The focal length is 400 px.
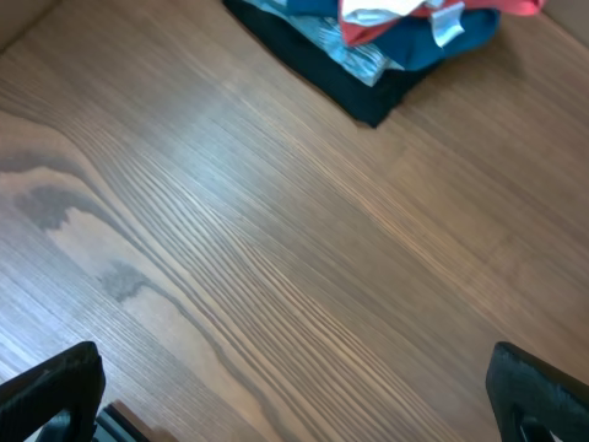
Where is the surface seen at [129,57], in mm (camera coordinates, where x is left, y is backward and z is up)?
(213, -513, 211)

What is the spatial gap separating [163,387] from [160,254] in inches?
5.90

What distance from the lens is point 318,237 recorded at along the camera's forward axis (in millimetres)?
480

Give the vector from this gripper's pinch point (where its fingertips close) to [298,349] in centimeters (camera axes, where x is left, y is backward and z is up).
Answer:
(-0.5, -36.3, -11.4)

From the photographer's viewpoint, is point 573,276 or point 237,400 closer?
point 237,400

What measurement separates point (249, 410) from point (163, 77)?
1.370 ft

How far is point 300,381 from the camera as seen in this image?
1.482 feet

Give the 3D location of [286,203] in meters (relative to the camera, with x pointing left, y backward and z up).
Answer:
(0.010, -0.487, 0.022)

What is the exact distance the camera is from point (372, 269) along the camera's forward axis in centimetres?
47.6

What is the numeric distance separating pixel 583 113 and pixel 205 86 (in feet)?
1.632

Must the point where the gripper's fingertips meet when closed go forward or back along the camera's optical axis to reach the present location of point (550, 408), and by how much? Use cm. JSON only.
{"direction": "back", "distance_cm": 2.3}

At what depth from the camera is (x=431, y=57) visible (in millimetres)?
444

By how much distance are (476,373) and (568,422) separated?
0.447m

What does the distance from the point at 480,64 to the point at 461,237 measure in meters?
0.237

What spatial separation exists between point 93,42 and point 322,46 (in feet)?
0.972

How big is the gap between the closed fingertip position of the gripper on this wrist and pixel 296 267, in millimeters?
379

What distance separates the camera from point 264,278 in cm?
47.1

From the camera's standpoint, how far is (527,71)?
526mm

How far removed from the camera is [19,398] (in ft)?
0.224

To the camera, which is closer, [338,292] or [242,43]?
[338,292]

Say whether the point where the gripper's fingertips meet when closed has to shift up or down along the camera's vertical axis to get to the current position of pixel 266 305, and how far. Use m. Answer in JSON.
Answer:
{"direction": "down", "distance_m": 0.064}

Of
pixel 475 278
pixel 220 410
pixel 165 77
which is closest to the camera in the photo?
pixel 220 410

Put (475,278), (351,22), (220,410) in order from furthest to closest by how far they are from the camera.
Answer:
(475,278) → (220,410) → (351,22)

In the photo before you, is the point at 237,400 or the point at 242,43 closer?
the point at 237,400

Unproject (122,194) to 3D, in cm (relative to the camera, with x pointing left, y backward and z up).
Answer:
(20.8, -48.3, 3.2)

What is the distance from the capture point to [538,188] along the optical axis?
49.9cm

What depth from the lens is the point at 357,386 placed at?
17.82 inches
